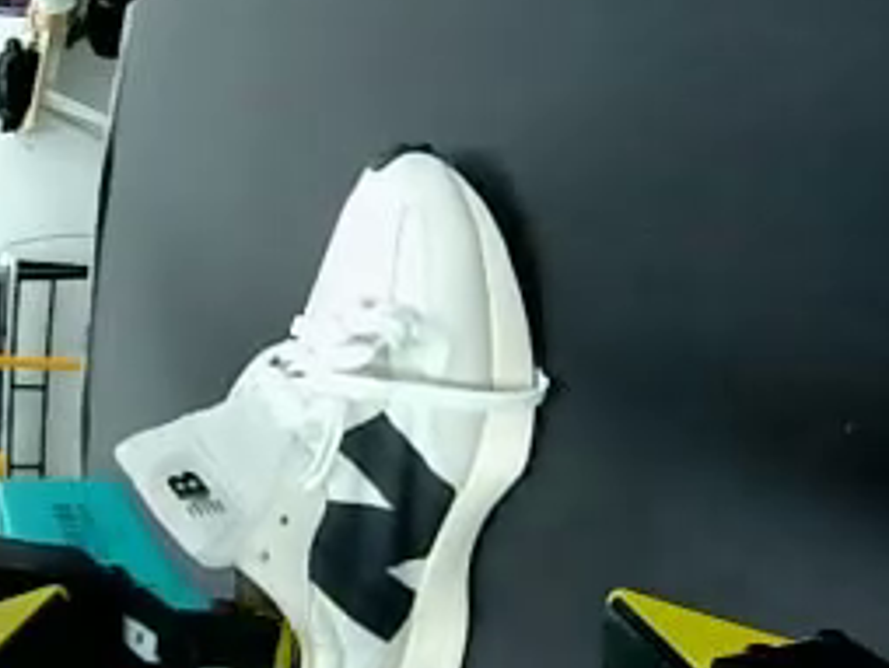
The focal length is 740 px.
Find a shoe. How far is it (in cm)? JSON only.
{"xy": [365, 417], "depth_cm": 29.2}
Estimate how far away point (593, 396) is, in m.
0.277
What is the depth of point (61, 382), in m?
3.298
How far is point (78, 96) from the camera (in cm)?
304.5
